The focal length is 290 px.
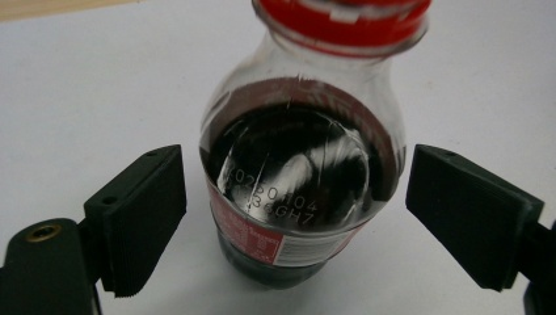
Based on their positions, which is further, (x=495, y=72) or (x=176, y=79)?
(x=495, y=72)

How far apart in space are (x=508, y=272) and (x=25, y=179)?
0.804 feet

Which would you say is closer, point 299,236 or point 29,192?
point 299,236

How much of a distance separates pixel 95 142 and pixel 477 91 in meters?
0.329

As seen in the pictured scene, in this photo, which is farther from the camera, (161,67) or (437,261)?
(161,67)

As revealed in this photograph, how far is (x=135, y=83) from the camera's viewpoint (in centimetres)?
23.3

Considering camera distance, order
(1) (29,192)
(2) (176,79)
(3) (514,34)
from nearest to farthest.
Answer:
(1) (29,192)
(2) (176,79)
(3) (514,34)

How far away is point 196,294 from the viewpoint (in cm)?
15.4

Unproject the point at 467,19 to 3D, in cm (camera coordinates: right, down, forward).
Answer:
(22.6, -16.5, 33.6)

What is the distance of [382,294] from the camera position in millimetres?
162

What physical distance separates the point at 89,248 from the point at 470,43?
38.1 centimetres

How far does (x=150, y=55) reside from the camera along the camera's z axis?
252 millimetres

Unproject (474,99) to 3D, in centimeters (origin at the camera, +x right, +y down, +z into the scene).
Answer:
(18.1, -5.4, 26.1)

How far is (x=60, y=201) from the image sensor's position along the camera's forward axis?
175 millimetres

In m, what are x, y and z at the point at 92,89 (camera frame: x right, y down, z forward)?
(-0.148, -0.054, 0.225)

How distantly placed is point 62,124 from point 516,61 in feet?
1.401

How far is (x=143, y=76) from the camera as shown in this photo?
0.779 feet

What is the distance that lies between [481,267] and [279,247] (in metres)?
0.061

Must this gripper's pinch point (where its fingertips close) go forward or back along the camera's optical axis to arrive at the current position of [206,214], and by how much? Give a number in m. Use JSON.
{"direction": "forward", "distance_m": 0.065}

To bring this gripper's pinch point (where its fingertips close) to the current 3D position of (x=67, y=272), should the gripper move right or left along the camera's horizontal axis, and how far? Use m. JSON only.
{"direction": "left", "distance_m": 0.049}

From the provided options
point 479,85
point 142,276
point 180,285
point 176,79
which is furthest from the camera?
point 479,85

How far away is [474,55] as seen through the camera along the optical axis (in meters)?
0.298

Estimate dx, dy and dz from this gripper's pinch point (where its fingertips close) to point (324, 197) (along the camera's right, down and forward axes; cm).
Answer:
(0.4, 0.4, -3.2)

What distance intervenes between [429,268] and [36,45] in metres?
0.352

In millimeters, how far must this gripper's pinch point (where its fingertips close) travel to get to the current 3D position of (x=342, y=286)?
87

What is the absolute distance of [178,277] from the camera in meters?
0.158

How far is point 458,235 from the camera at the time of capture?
0.085 meters
